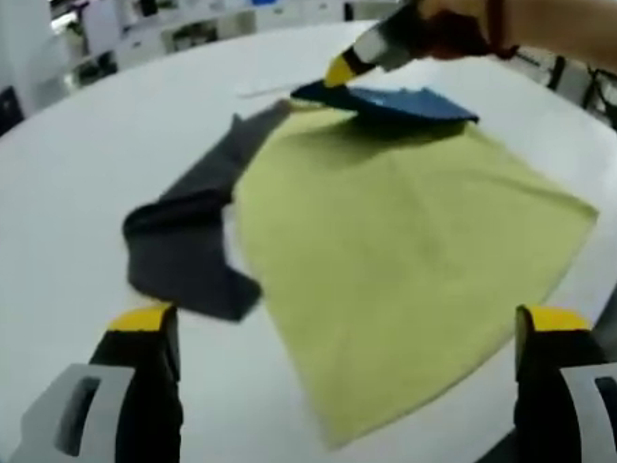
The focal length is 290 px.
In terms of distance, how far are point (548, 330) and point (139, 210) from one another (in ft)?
1.071

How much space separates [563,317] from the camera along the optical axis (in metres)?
0.073

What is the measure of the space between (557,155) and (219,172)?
19.05 inches

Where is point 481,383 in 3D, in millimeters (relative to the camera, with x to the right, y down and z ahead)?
(115, 113, 157)

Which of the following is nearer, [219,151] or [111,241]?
[111,241]

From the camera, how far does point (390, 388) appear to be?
16.7cm

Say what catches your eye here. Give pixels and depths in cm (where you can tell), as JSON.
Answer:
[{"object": "white table", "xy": [21, 237]}, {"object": "yellow shirt", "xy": [403, 237], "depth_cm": 24.6}]

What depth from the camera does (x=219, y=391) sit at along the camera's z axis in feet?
0.571

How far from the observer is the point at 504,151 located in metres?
0.319

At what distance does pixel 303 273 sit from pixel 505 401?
18.8cm

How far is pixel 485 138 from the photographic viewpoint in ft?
1.105

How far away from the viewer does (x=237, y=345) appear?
19.7 centimetres

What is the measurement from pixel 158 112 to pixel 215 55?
0.369 metres

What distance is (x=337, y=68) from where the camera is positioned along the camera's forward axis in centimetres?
24.3

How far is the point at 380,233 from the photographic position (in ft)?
0.825

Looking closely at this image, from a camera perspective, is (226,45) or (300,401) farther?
(226,45)

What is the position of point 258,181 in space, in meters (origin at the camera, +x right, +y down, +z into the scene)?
(-0.055, -0.053, 0.308)

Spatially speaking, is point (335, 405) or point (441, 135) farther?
point (441, 135)
